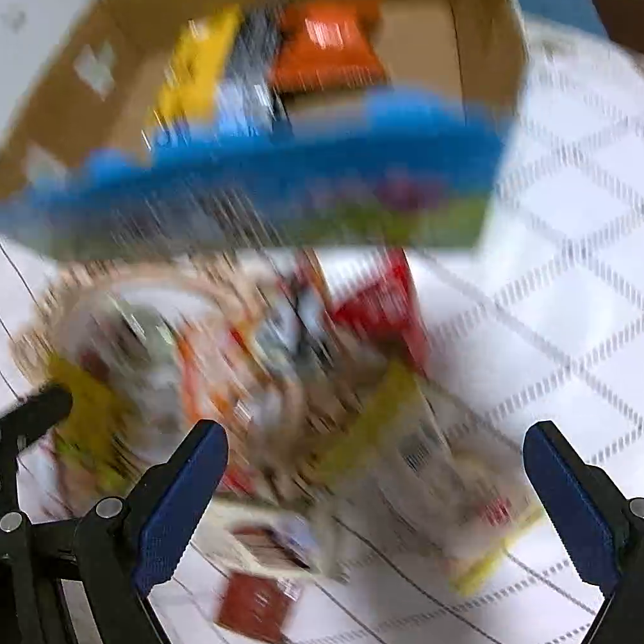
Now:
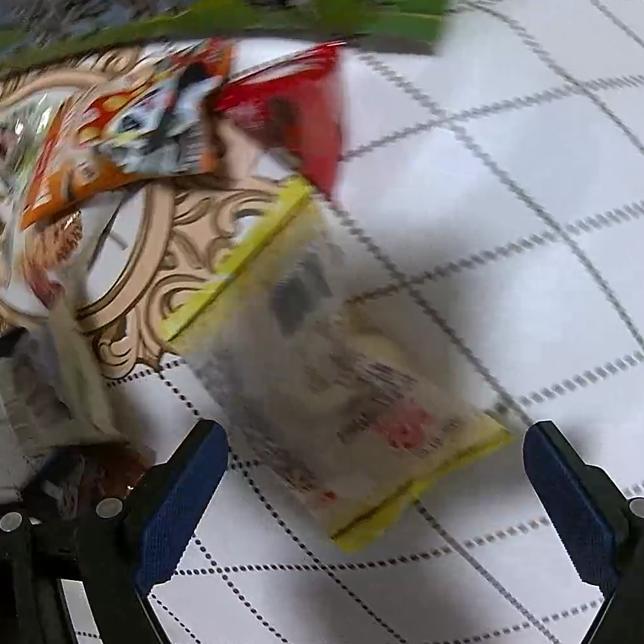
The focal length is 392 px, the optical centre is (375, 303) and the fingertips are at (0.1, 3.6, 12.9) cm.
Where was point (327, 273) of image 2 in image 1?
[429, 422]
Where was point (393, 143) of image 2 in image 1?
[455, 326]
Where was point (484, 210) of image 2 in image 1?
[522, 359]
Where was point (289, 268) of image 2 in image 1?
[406, 426]
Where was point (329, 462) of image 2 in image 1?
[448, 539]
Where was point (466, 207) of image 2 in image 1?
[510, 361]
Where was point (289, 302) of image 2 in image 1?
[412, 448]
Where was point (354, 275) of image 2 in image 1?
[447, 421]
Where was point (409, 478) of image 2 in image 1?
[501, 538]
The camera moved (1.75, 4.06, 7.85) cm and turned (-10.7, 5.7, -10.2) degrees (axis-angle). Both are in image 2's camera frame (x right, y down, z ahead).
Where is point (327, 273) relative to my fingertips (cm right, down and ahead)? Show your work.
Match in image 1: (429, 422)
Lens distortion: too large to triangulate
Depth by eye: about 14.8 cm
Right of the camera = (x - centre x) * depth / focal length = (327 - 375) * 14.8 / 392 = -1.8 cm
Down from the camera = (y - centre y) * depth / focal length = (273 - 303) * 14.8 / 392 = -1.1 cm
Offset = (right, down, depth) - fingertips = (-1.8, -1.1, 14.8) - (0.1, 3.6, 12.9) = (-1.9, -4.7, 1.9) cm
Would closing now pinch that exact spot? no
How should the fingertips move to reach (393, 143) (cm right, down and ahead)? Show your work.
Match in image 1: (455, 326)
Lens distortion: too large to triangulate
Depth by eye: about 14.3 cm
Right of the camera: about 0.7 cm
Down from the camera: about -6.2 cm
Offset = (right, down, depth) - fingertips = (0.7, -6.2, 14.3) - (0.1, 3.6, 12.9) = (0.6, -9.8, 1.4) cm
Would closing now pinch that exact spot? no
